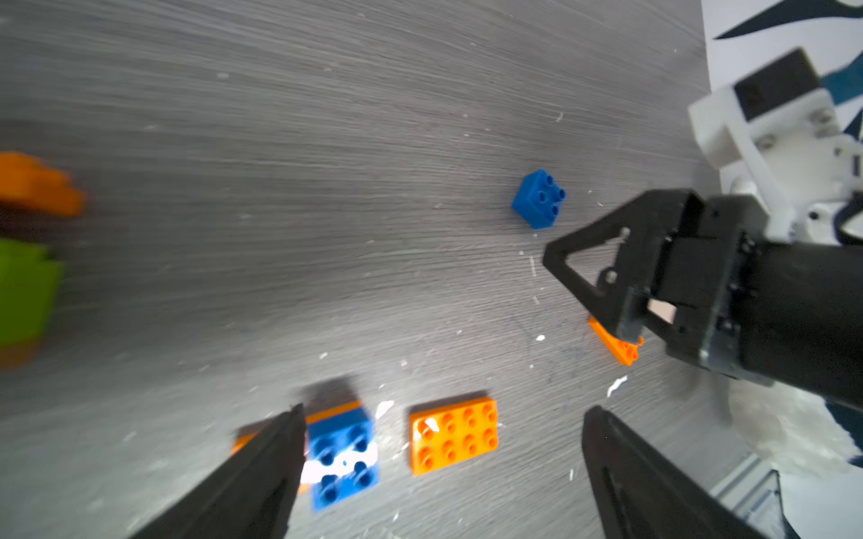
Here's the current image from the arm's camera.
the blue brick at (537,201) distance from fingertips (inches): 7.1
lateral correction for the orange brick at (465,421): right
TCP to the orange brick at (465,421) along tool axis (inches): 2.8
